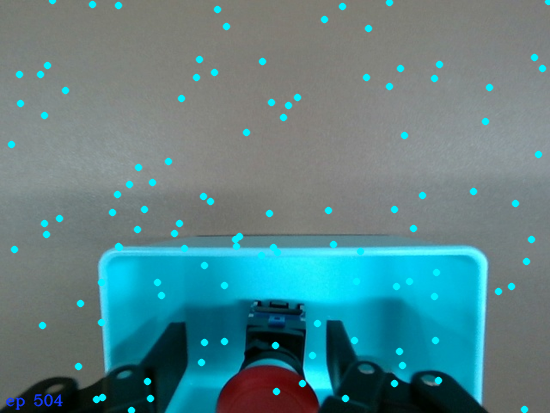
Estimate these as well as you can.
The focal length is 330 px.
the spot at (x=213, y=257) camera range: 19.2 cm
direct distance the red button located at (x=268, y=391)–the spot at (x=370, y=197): 11.5 cm
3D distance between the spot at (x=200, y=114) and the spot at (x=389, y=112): 10.6 cm
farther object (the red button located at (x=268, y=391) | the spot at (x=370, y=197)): the spot at (x=370, y=197)
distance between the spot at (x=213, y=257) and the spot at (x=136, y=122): 8.9 cm
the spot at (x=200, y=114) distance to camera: 18.8 cm
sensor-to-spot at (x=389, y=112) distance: 18.4 cm
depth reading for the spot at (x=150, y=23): 18.5 cm
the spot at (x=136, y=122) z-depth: 18.9 cm
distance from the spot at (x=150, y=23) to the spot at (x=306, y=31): 8.8 cm
